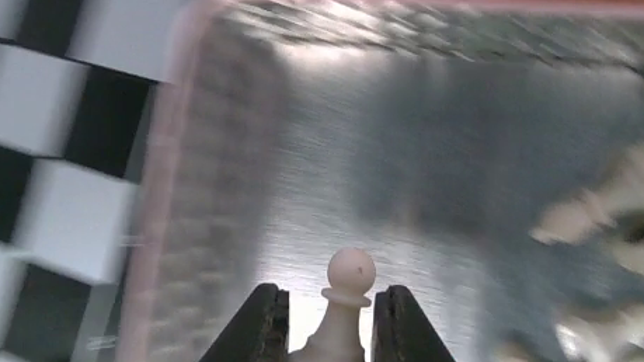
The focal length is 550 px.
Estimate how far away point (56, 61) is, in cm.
17.8
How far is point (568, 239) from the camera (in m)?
0.148
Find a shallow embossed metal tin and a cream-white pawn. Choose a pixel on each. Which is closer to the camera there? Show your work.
Shallow embossed metal tin: pixel (410, 129), depth: about 16.6 cm
Cream-white pawn: pixel (595, 340), depth: about 13.8 cm
Comparison: 13.8 < 16.6
Closer: cream-white pawn
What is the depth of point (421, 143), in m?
0.164
